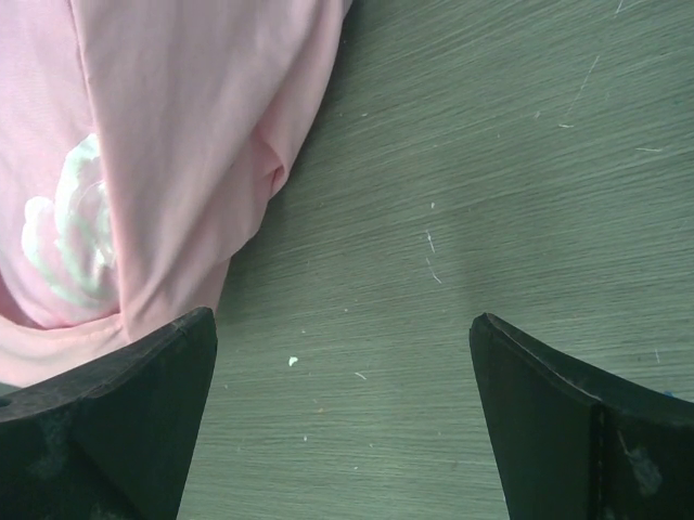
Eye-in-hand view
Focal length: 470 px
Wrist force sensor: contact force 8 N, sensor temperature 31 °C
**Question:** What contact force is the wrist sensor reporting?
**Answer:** The wrist sensor reports a contact force of 8 N.

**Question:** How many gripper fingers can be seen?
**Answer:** Two

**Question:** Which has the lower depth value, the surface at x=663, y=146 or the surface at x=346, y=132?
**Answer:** surface at x=663, y=146

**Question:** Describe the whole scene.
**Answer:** The camera looks down past two dark gripper fingers at a greenish-grey surface with fine streaks and scattered pale specks and scratches. A folded pink fabric item with a whitish, shiny printed design fills the upper left. The rest of the surface is mostly bare.

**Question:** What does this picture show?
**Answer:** A pink piece of fabric with a pale, shiny print lies on a greenish-grey surface, with two dark gripper fingers in the foreground.

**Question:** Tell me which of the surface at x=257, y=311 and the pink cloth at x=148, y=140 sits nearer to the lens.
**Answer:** pink cloth at x=148, y=140

